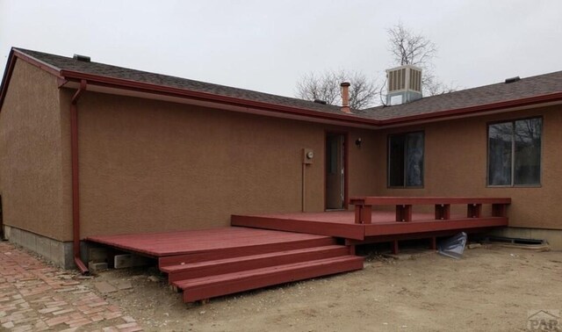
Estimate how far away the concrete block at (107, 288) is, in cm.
464.8
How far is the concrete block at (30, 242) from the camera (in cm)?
713.3
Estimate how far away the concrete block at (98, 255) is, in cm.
559.8
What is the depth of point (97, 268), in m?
5.359
